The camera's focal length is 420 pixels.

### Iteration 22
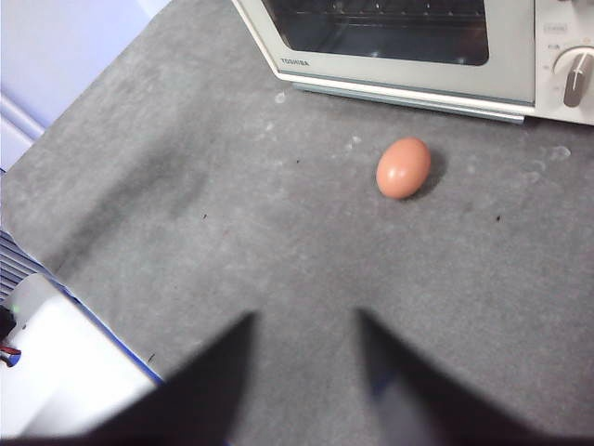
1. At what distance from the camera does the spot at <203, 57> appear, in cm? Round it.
The camera sees the spot at <203, 57> at a depth of 67 cm.
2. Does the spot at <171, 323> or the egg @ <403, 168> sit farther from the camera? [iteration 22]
Comparing the egg @ <403, 168> and the spot at <171, 323>, the more distant object is the spot at <171, 323>.
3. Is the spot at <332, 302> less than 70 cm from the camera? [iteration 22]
Yes.

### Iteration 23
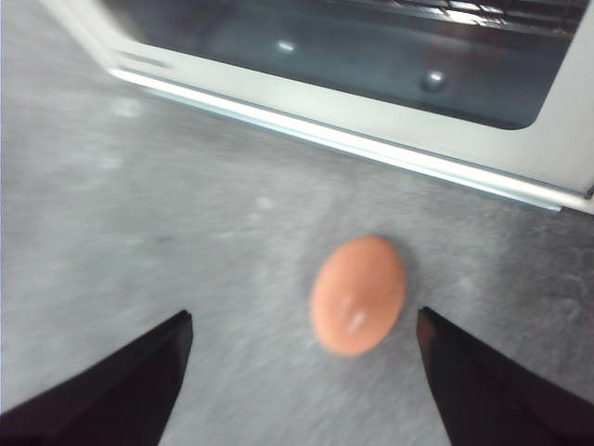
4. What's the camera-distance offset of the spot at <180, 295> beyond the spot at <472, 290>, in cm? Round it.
In this image, the spot at <180, 295> is behind the spot at <472, 290> by roughly 3 cm.
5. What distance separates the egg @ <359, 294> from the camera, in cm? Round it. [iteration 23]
Looking through the camera, the egg @ <359, 294> is about 19 cm away.
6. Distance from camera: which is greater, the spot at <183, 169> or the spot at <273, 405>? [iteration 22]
Given the spot at <183, 169> and the spot at <273, 405>, the farther one from the lens is the spot at <183, 169>.

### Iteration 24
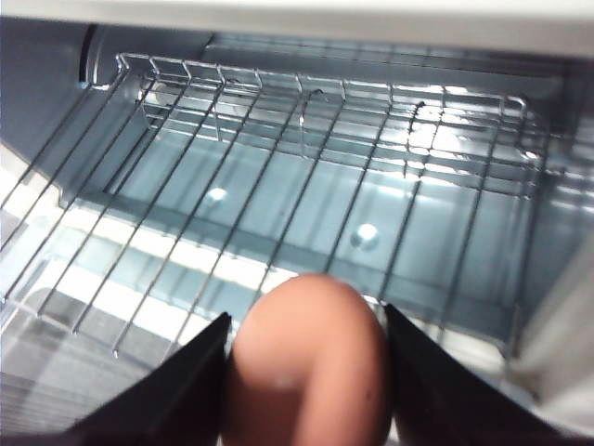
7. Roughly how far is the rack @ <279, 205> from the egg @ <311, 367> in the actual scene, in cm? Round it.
Going straight from the rack @ <279, 205> to the egg @ <311, 367> covers 18 cm.
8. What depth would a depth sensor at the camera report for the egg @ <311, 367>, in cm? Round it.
Relative to the camera, the egg @ <311, 367> sits at a depth of 9 cm.
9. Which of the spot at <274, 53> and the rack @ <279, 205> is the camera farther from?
Of the spot at <274, 53> and the rack @ <279, 205>, the one sitting further away is the spot at <274, 53>.
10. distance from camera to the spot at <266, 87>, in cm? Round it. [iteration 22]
Measured from the camera, the spot at <266, 87> is 55 cm away.
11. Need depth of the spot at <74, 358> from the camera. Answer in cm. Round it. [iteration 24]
The range from the camera to the spot at <74, 358> is 25 cm.

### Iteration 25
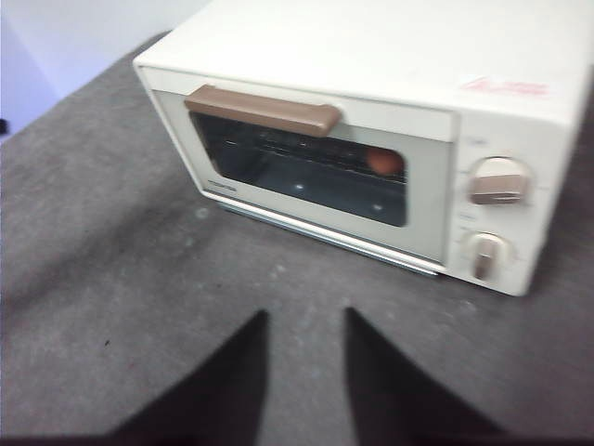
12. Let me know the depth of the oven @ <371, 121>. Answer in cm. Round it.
From the viewpoint of this photo, the oven @ <371, 121> is 30 cm away.
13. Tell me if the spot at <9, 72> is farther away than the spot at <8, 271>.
Yes.
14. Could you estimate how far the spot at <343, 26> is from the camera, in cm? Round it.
Seen from the camera, the spot at <343, 26> lies at a depth of 35 cm.
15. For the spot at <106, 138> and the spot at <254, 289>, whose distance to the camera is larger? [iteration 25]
Of the pair the spot at <106, 138> and the spot at <254, 289>, the one farther out is the spot at <106, 138>.
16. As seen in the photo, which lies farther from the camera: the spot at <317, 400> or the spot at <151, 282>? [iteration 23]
Between the spot at <317, 400> and the spot at <151, 282>, the object deeper in the scene is the spot at <151, 282>.
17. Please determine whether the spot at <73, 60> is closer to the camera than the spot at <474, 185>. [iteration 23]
No.
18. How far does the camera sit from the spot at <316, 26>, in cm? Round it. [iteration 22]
The spot at <316, 26> is at a depth of 40 cm.
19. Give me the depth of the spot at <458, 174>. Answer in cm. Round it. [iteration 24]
The spot at <458, 174> sits 24 cm from the camera.
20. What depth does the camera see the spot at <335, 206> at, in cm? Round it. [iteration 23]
The distance from the camera to the spot at <335, 206> is 25 cm.
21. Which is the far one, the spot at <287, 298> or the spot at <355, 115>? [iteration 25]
Of the spot at <287, 298> and the spot at <355, 115>, the more distant from the viewpoint is the spot at <287, 298>.
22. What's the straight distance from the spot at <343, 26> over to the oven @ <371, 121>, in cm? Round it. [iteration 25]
Straight-line distance, the spot at <343, 26> to the oven @ <371, 121>: 11 cm.
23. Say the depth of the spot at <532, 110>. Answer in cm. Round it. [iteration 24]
The z-distance from the camera to the spot at <532, 110> is 25 cm.
